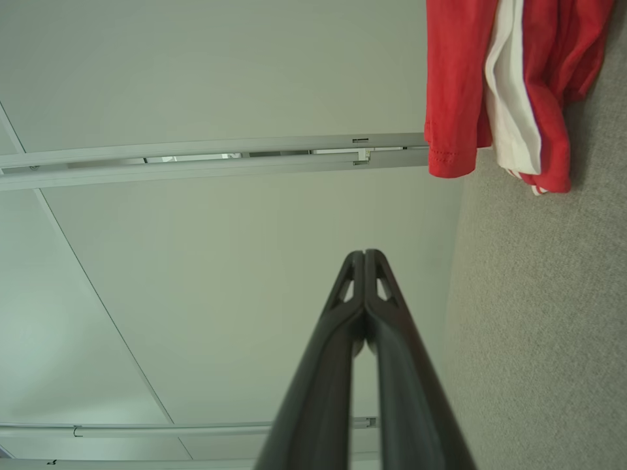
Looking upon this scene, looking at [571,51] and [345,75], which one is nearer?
[571,51]

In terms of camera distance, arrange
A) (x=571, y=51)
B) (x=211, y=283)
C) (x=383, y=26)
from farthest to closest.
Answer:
(x=211, y=283), (x=383, y=26), (x=571, y=51)

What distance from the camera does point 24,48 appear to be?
568 mm

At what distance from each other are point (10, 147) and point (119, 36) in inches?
13.09

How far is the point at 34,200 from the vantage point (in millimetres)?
719

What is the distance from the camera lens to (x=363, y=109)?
2.022 ft

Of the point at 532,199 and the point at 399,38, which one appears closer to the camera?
the point at 532,199

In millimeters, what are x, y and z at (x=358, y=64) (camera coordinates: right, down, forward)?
(82, -309, 573)

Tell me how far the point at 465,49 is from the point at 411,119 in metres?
0.488

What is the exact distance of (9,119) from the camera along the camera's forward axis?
2.092 feet

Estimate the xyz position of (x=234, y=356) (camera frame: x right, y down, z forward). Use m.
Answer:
(-0.218, 0.342, 0.936)

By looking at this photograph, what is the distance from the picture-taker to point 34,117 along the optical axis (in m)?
0.633

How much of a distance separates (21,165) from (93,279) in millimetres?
292

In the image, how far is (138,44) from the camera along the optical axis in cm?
57.1

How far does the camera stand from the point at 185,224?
72.8cm

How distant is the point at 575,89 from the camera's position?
0.141 m

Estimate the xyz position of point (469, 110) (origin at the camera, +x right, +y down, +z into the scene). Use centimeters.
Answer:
(9.4, -7.6, 18.3)

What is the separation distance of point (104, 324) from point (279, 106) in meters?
0.723

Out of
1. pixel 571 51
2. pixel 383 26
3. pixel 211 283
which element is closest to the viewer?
pixel 571 51

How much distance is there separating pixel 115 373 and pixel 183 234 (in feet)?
1.799

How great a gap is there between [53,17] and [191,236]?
17.16 inches

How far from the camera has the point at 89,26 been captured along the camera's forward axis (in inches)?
21.84

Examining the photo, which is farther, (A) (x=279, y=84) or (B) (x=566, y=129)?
(A) (x=279, y=84)
